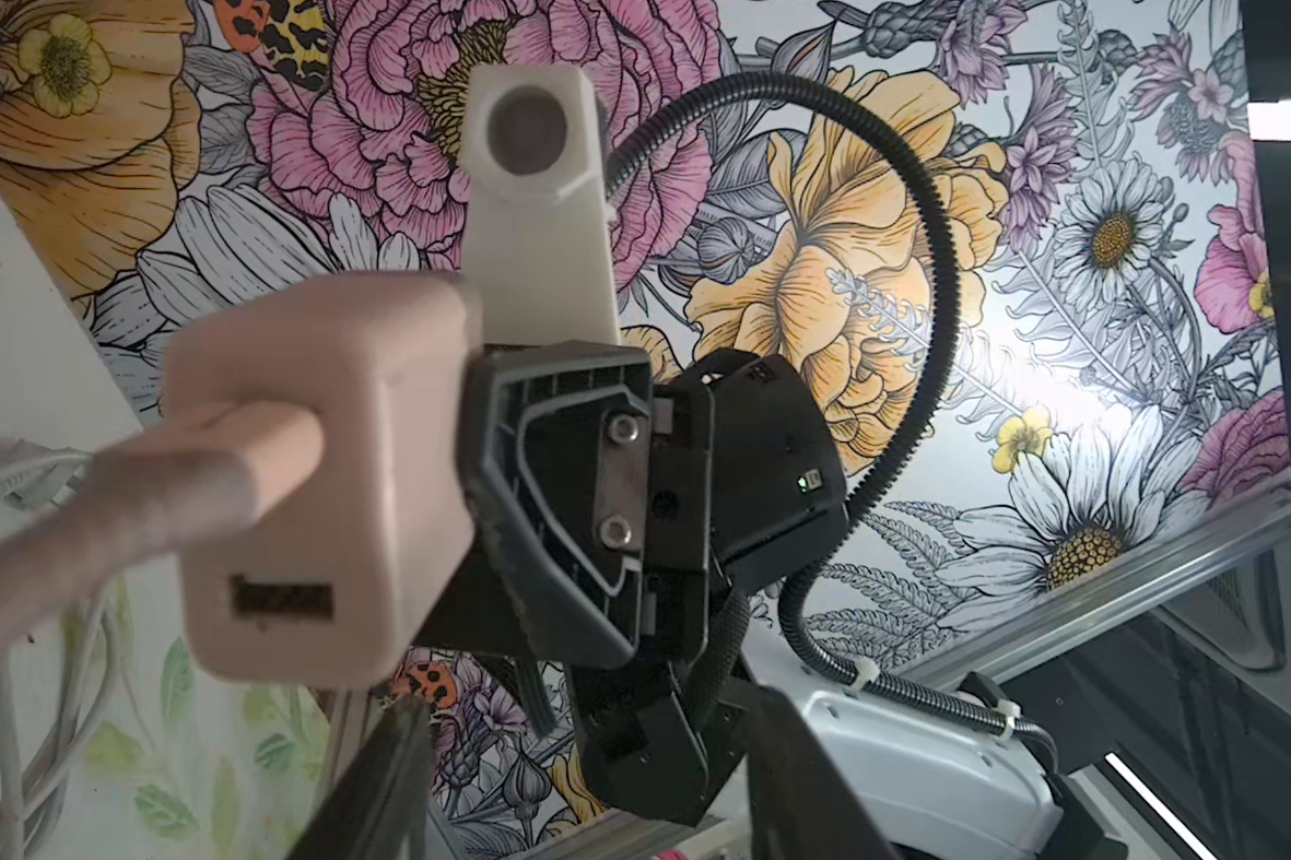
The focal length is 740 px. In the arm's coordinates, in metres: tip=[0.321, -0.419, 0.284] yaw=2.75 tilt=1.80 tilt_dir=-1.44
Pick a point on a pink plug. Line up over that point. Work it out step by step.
Pink plug: pixel (319, 472)
Going straight down, the gripper lands: below the image
Error right in the image ≈ -0.043 m
Error up in the image ≈ -0.019 m, after correcting for the viewing angle (in raw pixels, the point is above the landing spot)
Image right, in the arm's axes = (cos(yaw), sin(yaw)) = (cos(2.75), sin(2.75)) = (-0.924, 0.382)
Image up, in the arm's axes = (-sin(yaw), cos(yaw)) = (-0.382, -0.924)
Move = error right × image right + error up × image up = -0.043 × (-0.924, 0.382) + (-0.019) × (-0.382, -0.924) = (0.047, 0.001) m
New position = tip + move = (0.321, -0.419) + (0.047, 0.001) = (0.368, -0.418) m
Length of the move = √(0.047² + 0.001²) = 0.047 m
Already lined up (within 0.02 m)? 0.047 ≥ 0.02, so no
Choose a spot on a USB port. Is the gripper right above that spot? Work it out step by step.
USB port: pixel (281, 598)
Going straight down, the gripper lands: below the image
Error right in the image ≈ -0.033 m
Error up in the image ≈ -0.014 m, after correcting for the viewing angle (in raw pixels, the point is above the landing spot)
Image right, in the arm's axes = (cos(yaw), sin(yaw)) = (cos(2.75), sin(2.75)) = (-0.924, 0.382)
Image up, in the arm's axes = (-sin(yaw), cos(yaw)) = (-0.382, -0.924)
Move = error right × image right + error up × image up = -0.033 × (-0.924, 0.382) + (-0.014) × (-0.382, -0.924) = (0.036, 0.000) m
New position = tip + move = (0.321, -0.419) + (0.036, 0.000) = (0.357, -0.419) m
Length of the move = √(0.036² + 0.000²) = 0.036 m
Lined up (within 0.02 m)? 0.036 ≥ 0.02, so no
